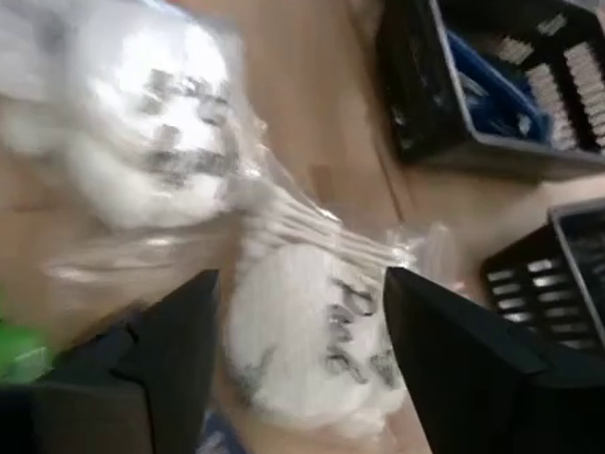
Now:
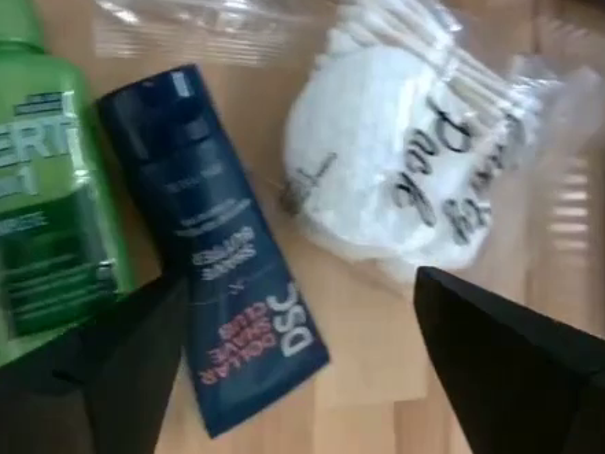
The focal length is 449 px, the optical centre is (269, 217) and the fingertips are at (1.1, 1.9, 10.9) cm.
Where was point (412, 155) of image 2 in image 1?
[335, 327]
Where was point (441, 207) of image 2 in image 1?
[368, 365]
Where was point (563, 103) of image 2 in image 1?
[430, 251]
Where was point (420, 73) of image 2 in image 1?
[323, 259]
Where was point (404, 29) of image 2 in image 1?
[301, 227]
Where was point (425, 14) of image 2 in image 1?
[314, 213]
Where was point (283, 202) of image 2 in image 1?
[238, 397]
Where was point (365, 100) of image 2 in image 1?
[285, 293]
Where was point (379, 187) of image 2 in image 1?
[314, 363]
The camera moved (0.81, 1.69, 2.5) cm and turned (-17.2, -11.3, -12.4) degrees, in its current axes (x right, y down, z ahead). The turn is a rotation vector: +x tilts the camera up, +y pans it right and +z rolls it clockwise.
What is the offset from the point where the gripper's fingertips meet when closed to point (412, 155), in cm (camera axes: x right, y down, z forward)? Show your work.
Same point in image 1: (335, 327)
Lens distortion: small
Corrected for the turn = (335, 327) rotated by (17.2, 11.3, 12.4) degrees = (414, 214)
Shift in y = 214 - 155 = 59 px
Pixels from centre = 214 - 217 = -3 px
Depth = (focal length · move down - pixels from centre · move ahead) / shift = (449 · 1.69 - (-3) · 2.5) / 59 = (758.81 - (-7.5)) / 59 = 766.31 / 59 = 13.0 cm
Right of the camera = (x - centre x) · depth / focal length = (412 - 269) · 13.0 / 449 = 4.1 cm
Down from the camera = (y - centre y) · depth / focal length = (155 - 217) · 13.0 / 449 = -1.8 cm
From the fingertips = (right, down, depth) - fingertips = (4.1, -1.8, 13.0) - (1.1, 1.9, 10.9) = (3.0, -3.7, 2.1) cm
If I closed now, would that point be between the fingertips? no
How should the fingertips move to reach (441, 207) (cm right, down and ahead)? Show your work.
Same point in image 1: (368, 365)
Lens distortion: small
Corrected for the turn = (368, 365) rotated by (17.2, 11.3, 12.4) degrees = (437, 257)
Shift in y = 257 - 207 = 50 px
Pixels from centre = 257 - 217 = 40 px
Depth = (focal length · move down - pixels from centre · move ahead) / shift = (449 · 1.69 - 40 · 2.5) / 50 = (758.81 - 100) / 50 = 658.81 / 50 = 13.2 cm
Right of the camera = (x - centre x) · depth / focal length = (441 - 269) · 13.2 / 449 = 5.1 cm
Down from the camera = (y - centre y) · depth / focal length = (207 - 217) · 13.2 / 449 = -0.3 cm
From the fingertips = (right, down, depth) - fingertips = (5.1, -0.3, 13.2) - (1.1, 1.9, 10.9) = (4.0, -2.2, 2.3) cm
If I closed now, would that point be between the fingertips? no
